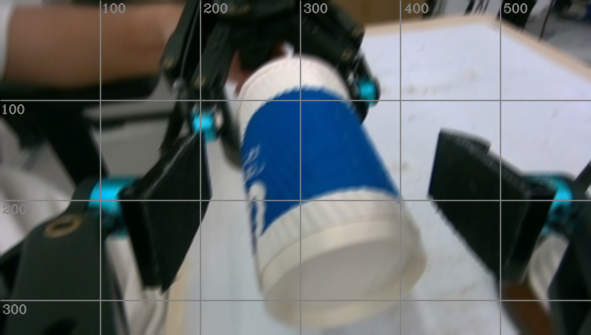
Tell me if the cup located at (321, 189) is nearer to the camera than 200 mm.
yes
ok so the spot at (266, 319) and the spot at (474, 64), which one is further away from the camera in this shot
the spot at (474, 64)
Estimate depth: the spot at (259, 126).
Looks like 125 mm.
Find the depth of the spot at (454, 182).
Somewhere near 92 mm.
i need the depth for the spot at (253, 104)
135 mm from the camera.
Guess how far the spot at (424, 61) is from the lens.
It's roughly 461 mm from the lens.
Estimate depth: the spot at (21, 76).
It's 336 mm away.
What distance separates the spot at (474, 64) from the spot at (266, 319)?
About 448 mm.
